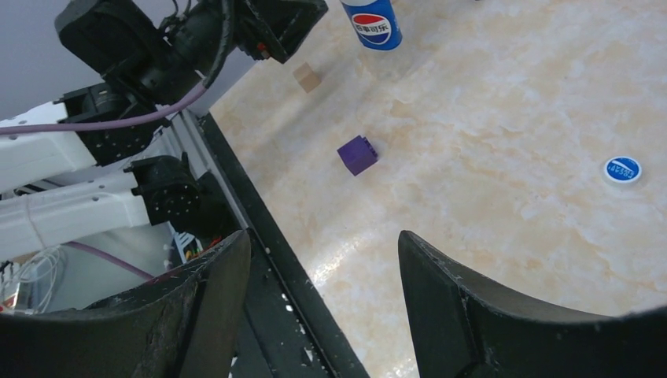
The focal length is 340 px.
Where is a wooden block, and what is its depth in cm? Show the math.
Position in the image: (309, 80)
Edge pixels: (299, 68), (314, 87)
Size in the image = √((314 - 299)² + (87 - 68)²) = 24 px
Physical size ≈ 4.0 cm
Depth = focal length · physical size / size in the image = 340 · 4.0 / 24 = 56.7 cm
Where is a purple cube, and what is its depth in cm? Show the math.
Position in the image: (357, 153)
Edge pixels: (344, 164), (370, 146)
Size in the image = √((370 - 344)² + (164 - 146)²) = 32 px
Physical size ≈ 4.1 cm
Depth = focal length · physical size / size in the image = 340 · 4.1 / 32 = 43.6 cm
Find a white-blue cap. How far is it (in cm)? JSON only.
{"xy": [621, 167], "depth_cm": 32.8}
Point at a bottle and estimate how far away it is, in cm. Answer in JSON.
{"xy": [371, 15], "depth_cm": 40.1}
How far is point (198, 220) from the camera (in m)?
0.478
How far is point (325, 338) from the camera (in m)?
0.409
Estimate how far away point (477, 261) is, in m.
0.366
